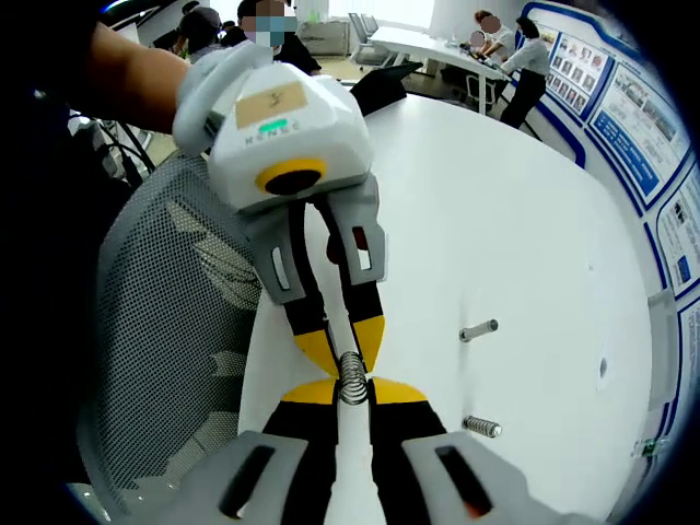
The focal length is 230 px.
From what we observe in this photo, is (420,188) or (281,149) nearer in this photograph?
(281,149)

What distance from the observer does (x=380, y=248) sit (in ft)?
0.44

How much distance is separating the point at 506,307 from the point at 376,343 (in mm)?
213

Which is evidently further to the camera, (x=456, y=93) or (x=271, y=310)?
(x=456, y=93)

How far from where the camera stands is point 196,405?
172 millimetres

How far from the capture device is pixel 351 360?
0.14 m

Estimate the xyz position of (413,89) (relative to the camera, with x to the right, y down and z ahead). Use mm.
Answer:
(660, -1994, 1904)

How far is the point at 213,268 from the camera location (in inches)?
8.54

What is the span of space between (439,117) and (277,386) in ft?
2.00

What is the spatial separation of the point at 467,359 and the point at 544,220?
324mm

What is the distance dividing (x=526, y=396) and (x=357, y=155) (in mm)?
324

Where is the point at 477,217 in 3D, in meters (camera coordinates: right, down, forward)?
(0.187, -0.081, 0.309)

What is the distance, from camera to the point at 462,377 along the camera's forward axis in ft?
0.70

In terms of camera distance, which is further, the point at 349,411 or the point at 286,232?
the point at 349,411

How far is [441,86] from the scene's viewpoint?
5.775 feet

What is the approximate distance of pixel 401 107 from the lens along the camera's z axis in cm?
44.8

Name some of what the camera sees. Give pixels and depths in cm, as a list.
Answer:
- loaded pin [481,427]: 15.9 cm

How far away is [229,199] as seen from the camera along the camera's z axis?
0.08m
